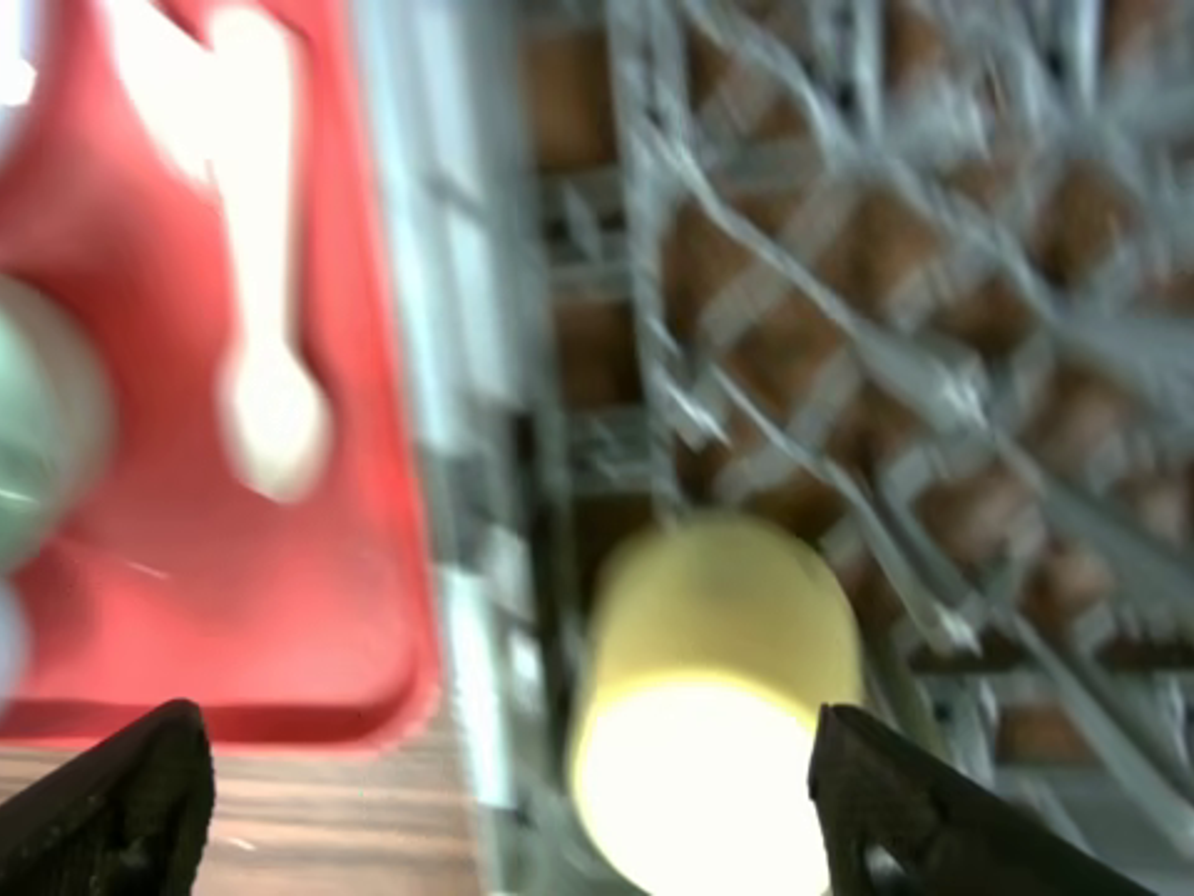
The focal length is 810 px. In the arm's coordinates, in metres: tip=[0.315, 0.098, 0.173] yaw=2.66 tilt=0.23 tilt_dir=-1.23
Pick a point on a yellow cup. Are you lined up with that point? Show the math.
Yellow cup: pixel (717, 698)
Spot straight below the gripper: (604, 406)
Error right in the image ~ 0.033 m
Error up in the image ~ -0.043 m
Image right, in the arm's axes = (cos(yaw), sin(yaw)) = (cos(2.66), sin(2.66)) = (-0.886, 0.463)
Image up, in the arm's axes = (-sin(yaw), cos(yaw)) = (-0.463, -0.886)
Move = error right * image right + error up * image up = 0.033 * (-0.886, 0.463) + (-0.043) * (-0.463, -0.886) = (-0.009, 0.053) m
New position = tip + move = (0.315, 0.098) + (-0.009, 0.053) = (0.306, 0.151) m
Length of the move = sqrt((-0.009)**2 + 0.053**2) = 0.054 m
Lined up (within 0.02 m)? 0.054 >= 0.02, so no
